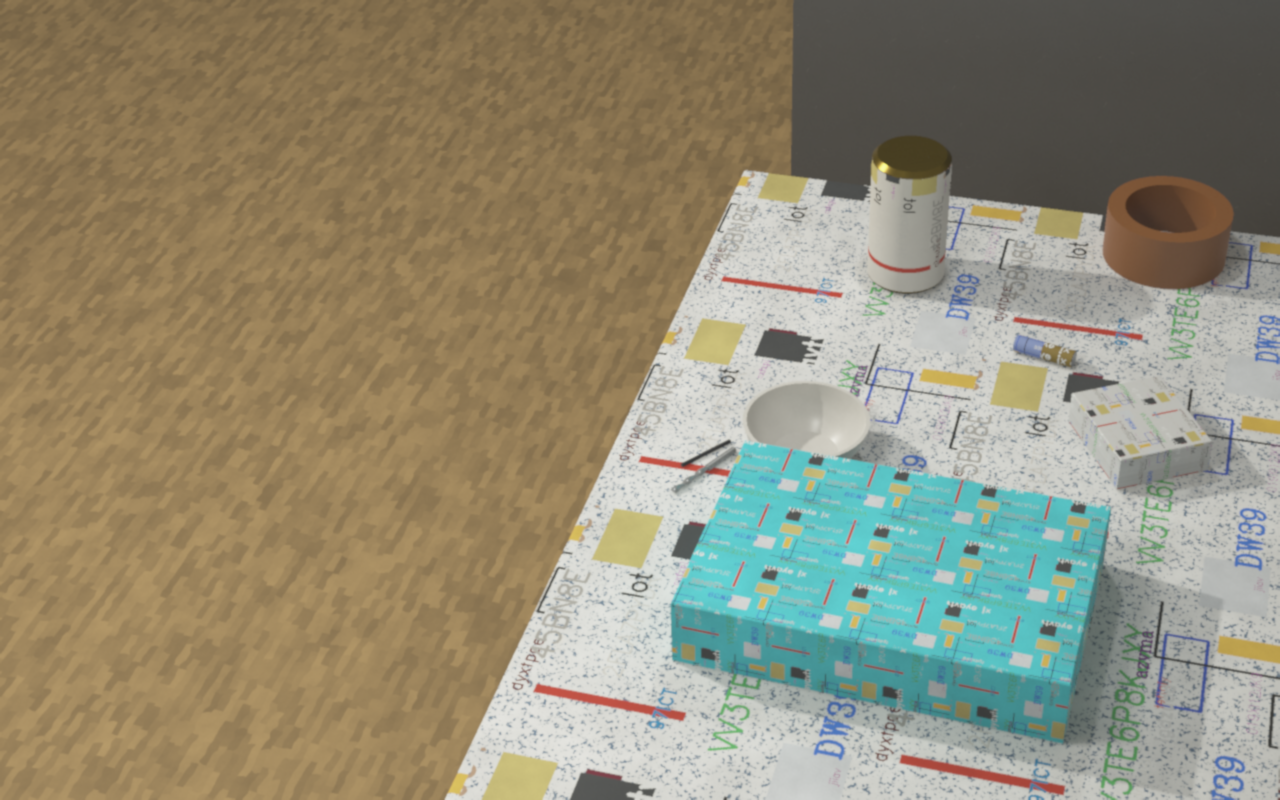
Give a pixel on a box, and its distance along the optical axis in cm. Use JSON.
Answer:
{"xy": [1139, 432], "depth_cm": 154.7}

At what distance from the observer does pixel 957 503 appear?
145.1 cm

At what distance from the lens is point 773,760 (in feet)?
4.396

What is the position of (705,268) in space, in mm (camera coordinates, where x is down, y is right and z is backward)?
(-115, 57, -1791)

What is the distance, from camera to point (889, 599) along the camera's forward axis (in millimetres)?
1376

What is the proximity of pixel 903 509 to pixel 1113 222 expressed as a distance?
43.5cm

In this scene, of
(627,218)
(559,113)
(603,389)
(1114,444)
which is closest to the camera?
(1114,444)

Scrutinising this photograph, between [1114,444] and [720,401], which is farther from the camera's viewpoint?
[720,401]

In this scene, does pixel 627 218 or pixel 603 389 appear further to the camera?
pixel 627 218

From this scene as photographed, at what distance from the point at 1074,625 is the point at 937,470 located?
242 millimetres

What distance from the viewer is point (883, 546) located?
55.82 inches

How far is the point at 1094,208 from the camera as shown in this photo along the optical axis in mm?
2114

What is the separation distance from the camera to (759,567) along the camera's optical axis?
140.5 centimetres

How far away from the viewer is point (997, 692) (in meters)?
1.333

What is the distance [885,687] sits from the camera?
136.3 cm

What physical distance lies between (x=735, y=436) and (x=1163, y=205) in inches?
18.62

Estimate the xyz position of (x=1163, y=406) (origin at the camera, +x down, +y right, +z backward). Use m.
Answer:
(0.005, 0.402, -1.571)

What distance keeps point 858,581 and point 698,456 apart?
9.15 inches
